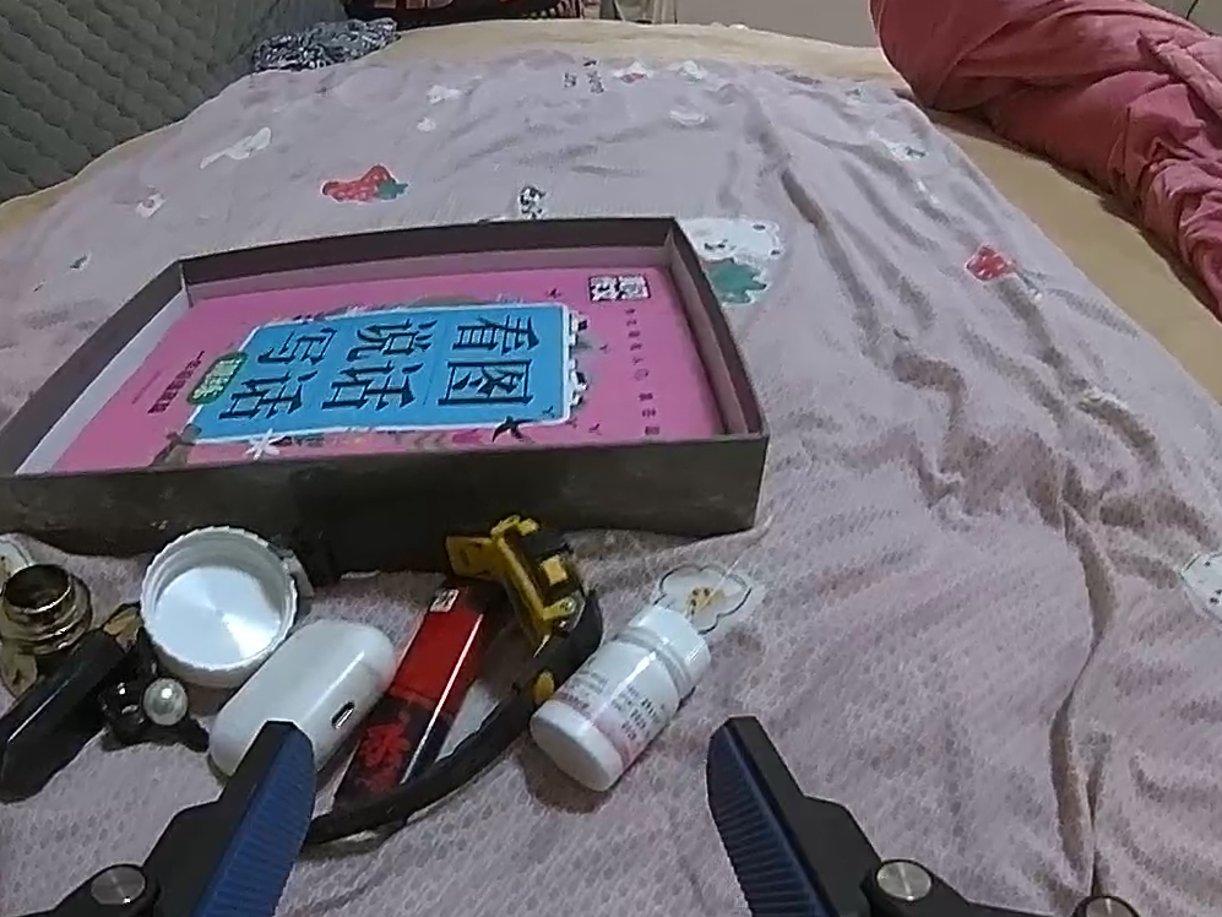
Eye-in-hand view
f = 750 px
<question>To get to the white pill bottle in this view, which way must the red lighter slide, left or right?</question>
<answer>right</answer>
<question>Can you confirm whether the white pill bottle is wider than 4.5 centimeters? Reply YES or NO.</question>
<answer>NO</answer>
